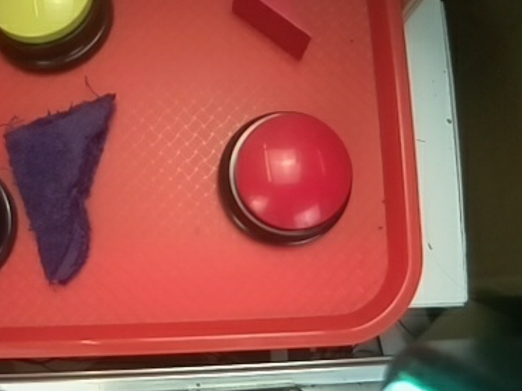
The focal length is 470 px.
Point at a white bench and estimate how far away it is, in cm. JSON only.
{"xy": [435, 123], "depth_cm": 32.8}
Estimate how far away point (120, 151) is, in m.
0.315
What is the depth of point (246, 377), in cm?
30.0
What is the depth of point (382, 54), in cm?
32.0
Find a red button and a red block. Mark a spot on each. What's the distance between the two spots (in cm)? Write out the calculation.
Red button: at (290, 175), depth ≈ 28.2 cm
Red block: at (272, 20), depth ≈ 30.2 cm
Gap in the image plane ≈ 10.7 cm
Depth gap = 30.2 - 28.2 = 2.0 cm
Straight-line distance = sqrt(gap in the image plane^2 + depth gap^2) = sqrt(10.7^2 + 2.0^2) = 10.9 cm
